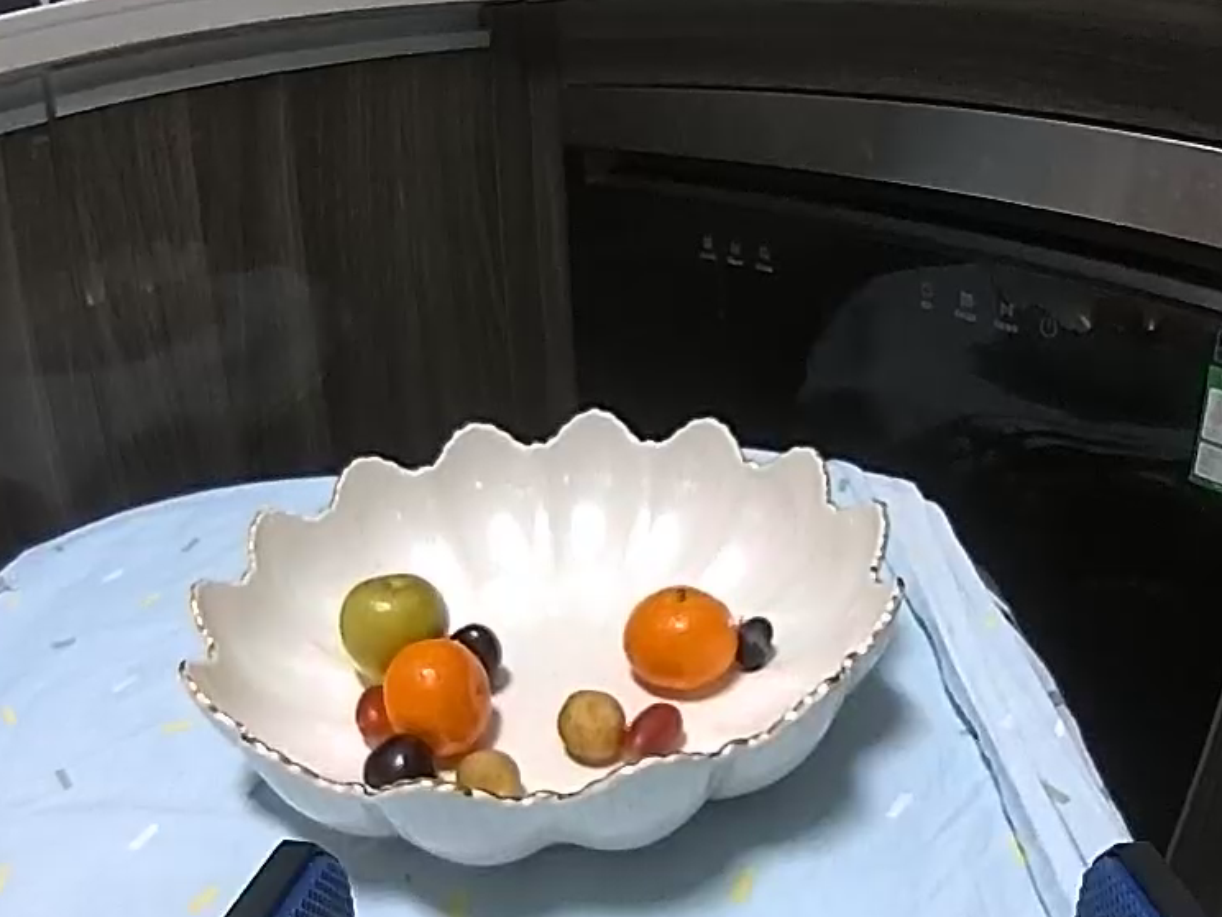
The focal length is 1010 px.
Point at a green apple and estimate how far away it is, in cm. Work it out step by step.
Location: (396, 622)
Edge pixels: (344, 648), (432, 586)
Span in the image = sqrt((432 - 344)^2 + (648 - 586)^2) = 108 px
Physical span ≈ 4.6 cm
Distance = focal length * physical span / span in the image = 1010 * 4.6 / 108 = 43.0 cm
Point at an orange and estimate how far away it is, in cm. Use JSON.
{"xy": [434, 697], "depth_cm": 36.0}
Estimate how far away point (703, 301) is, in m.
0.721
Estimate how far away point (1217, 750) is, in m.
0.529
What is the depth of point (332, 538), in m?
0.455
